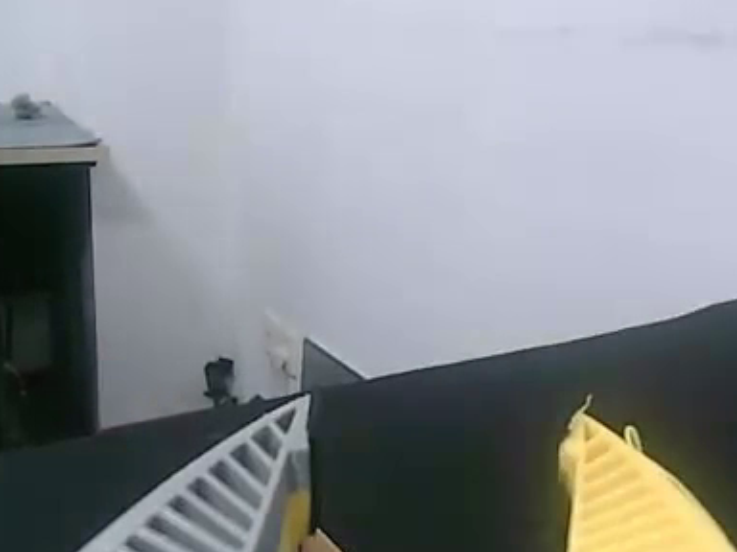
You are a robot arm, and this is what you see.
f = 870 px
**Need to know the nearer one: pixel column 250, row 340 or pixel column 415, row 169.**
Pixel column 415, row 169

**Based on this photo, what's the distance between pixel column 263, row 10 and pixel column 354, row 422?**
1.25 meters

**What's the distance to pixel column 450, row 508 from the camera position?**
0.47 meters

**camera to pixel column 263, row 10 longer than camera to pixel column 430, row 215?**
Yes

**Tell me the distance from the viewpoint to pixel column 14, row 514.**
0.45 meters

**What depth would a depth sensor at the camera report for pixel column 354, row 422?**
0.57 meters

